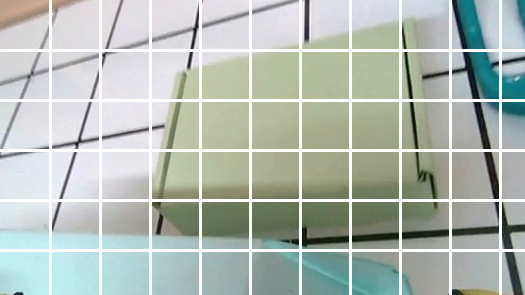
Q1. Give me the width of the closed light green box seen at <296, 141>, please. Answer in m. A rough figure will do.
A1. 0.15

